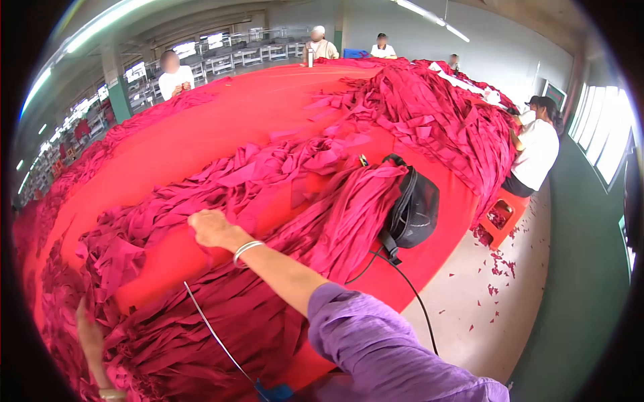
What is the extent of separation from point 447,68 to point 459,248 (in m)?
3.92

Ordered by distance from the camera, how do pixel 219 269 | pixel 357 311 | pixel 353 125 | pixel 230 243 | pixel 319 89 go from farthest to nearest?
pixel 319 89 > pixel 353 125 > pixel 219 269 > pixel 230 243 > pixel 357 311

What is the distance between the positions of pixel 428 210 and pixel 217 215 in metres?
0.53

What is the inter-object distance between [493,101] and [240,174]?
3159 mm

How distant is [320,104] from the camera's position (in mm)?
1062

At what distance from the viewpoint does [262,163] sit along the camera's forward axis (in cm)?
62.0

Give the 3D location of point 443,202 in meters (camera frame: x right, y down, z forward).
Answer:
(0.384, 0.008, 0.608)

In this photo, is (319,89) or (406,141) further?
(319,89)

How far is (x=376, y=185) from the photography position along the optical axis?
1.764 ft

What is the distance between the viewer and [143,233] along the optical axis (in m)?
0.43

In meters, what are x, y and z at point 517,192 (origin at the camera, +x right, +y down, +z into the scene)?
(1.414, -0.056, 1.038)

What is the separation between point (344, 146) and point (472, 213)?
0.53 metres

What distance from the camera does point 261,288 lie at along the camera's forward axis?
0.36 m

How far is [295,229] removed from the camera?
464 mm

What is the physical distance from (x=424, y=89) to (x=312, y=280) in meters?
1.01

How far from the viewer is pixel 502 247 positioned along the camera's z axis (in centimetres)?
129.6

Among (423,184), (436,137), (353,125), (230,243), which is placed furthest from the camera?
(353,125)

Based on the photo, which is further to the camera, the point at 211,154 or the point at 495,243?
the point at 495,243

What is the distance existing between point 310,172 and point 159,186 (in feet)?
1.68

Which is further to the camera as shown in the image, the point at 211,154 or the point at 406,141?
the point at 406,141

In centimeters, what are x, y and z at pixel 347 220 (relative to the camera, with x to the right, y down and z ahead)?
(4.6, 4.5, 45.9)

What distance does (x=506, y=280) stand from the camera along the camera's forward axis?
1.08 meters

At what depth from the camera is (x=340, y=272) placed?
41.7 centimetres
